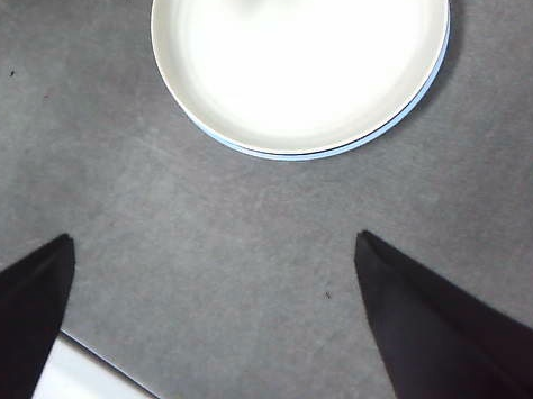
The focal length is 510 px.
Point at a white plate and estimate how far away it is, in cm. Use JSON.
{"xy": [294, 53], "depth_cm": 37.6}
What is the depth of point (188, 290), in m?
0.349
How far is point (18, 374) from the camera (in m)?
0.095
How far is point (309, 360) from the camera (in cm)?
31.7
